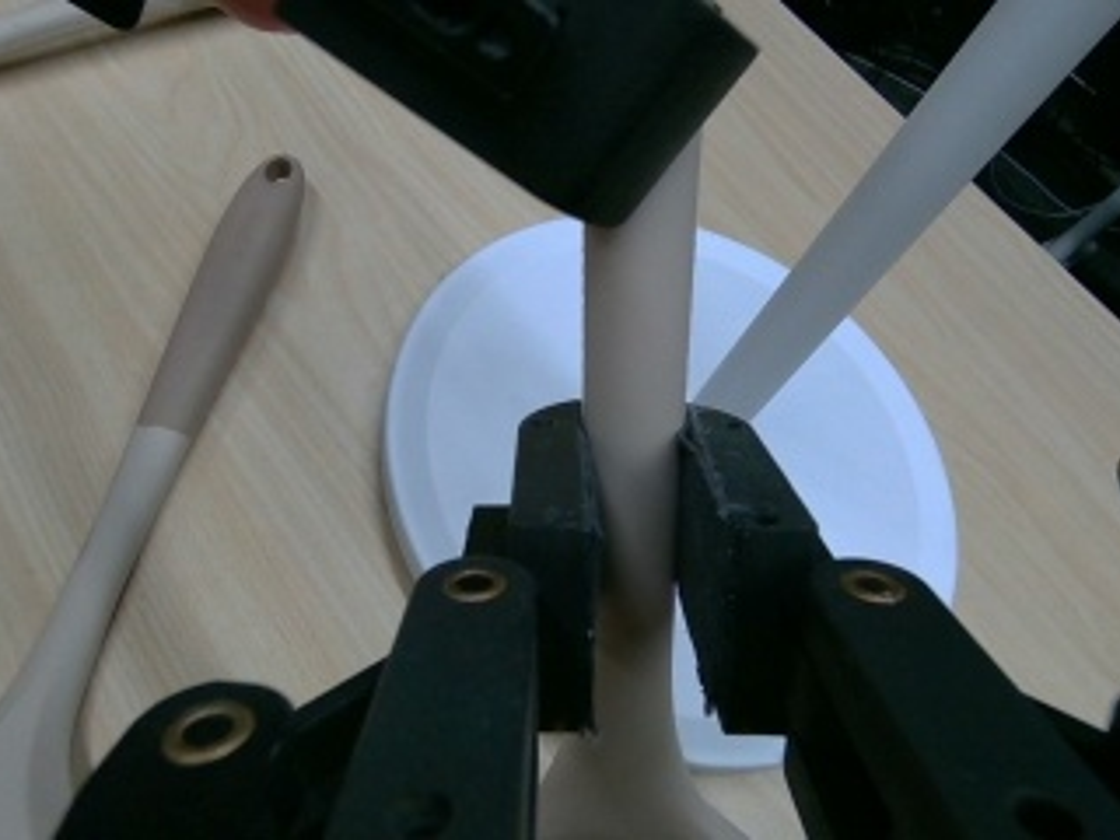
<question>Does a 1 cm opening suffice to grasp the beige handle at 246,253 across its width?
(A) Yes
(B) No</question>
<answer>(B)</answer>
